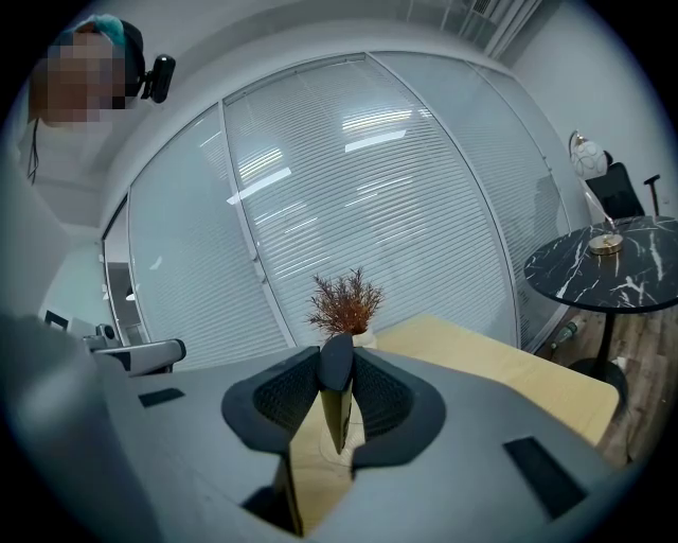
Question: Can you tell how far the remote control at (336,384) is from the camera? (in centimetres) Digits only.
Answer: 8.5

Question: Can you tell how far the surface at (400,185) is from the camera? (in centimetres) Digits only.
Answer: 60.2

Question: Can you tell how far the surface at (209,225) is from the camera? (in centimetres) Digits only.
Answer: 63.1

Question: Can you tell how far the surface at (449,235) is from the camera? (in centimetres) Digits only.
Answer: 59.8

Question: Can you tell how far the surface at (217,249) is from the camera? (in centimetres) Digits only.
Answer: 63.0

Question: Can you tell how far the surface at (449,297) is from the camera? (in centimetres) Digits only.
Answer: 60.2

